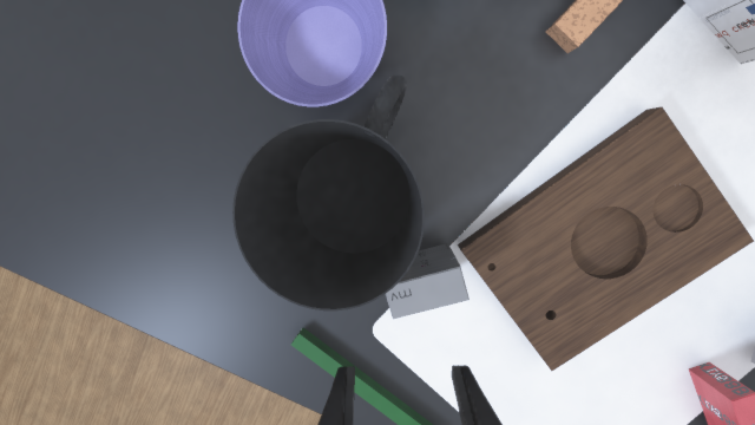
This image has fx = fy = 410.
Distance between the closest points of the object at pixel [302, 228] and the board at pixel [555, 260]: 1.6 in
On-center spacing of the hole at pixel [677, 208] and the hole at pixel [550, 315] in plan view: 4.3 in
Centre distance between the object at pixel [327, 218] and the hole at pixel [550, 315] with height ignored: 6.4 in
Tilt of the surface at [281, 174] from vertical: 2°
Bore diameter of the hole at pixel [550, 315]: 0.3 in
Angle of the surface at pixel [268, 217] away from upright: 2°
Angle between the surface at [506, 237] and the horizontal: 0°
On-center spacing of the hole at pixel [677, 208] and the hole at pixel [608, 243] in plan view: 1.9 in
